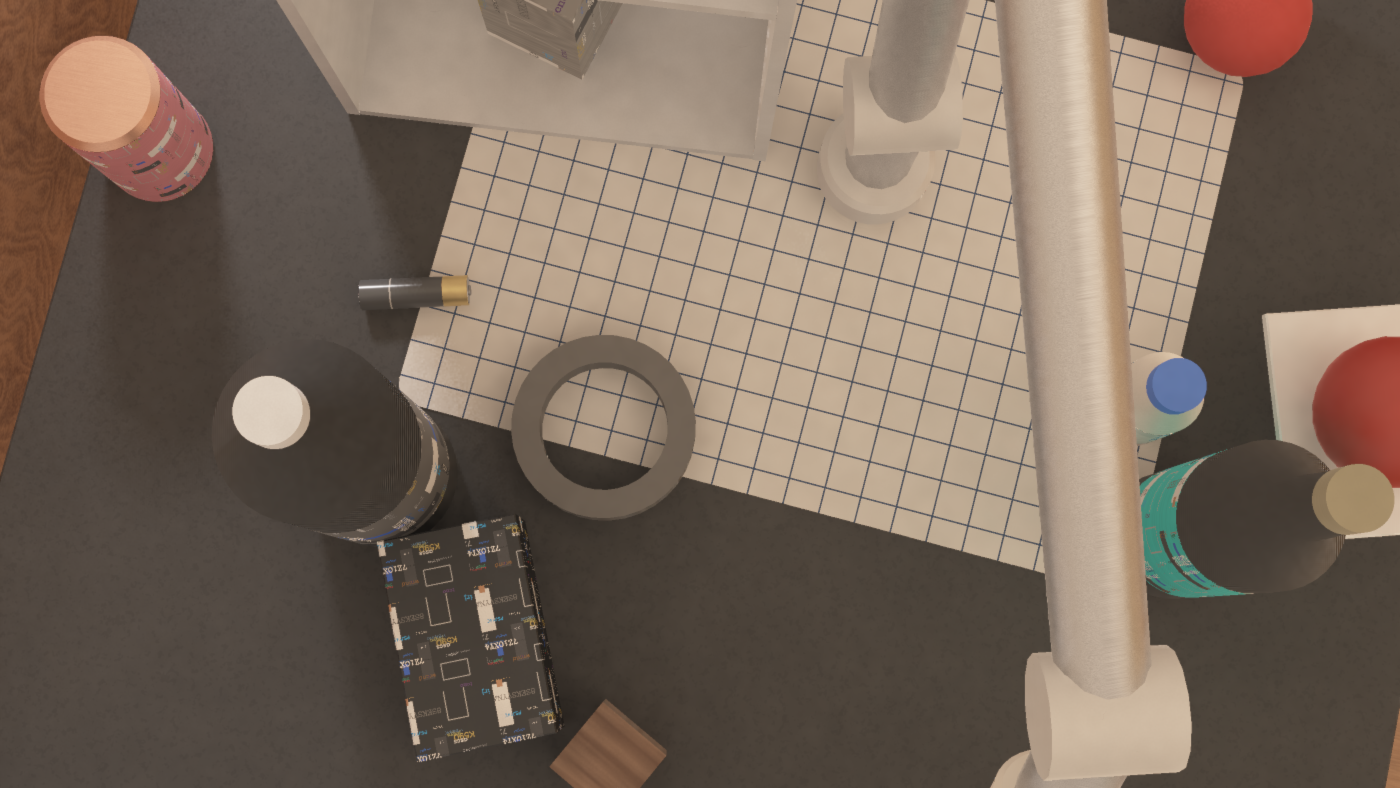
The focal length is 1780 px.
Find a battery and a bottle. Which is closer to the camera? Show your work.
Battery: pixel (414, 292), depth ≈ 106.5 cm
Bottle: pixel (1254, 519), depth ≈ 84.8 cm
Depths: 84.8 < 106.5
Answer: bottle
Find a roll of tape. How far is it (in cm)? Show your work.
Position in the image: (566, 369)
Endpoints: (539, 362), (669, 492)
Span in pixels = √((669 − 539)² + (492 − 362)²) = 184 px
Real span ≈ 11.0 cm
Depth = focal length × real span / span in pixels = 1780 × 11.0 / 184 = 106.4 cm
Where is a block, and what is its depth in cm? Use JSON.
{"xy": [609, 752], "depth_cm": 100.4}
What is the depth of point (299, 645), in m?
1.056
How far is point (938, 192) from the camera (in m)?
1.097
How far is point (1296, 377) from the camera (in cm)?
101.8
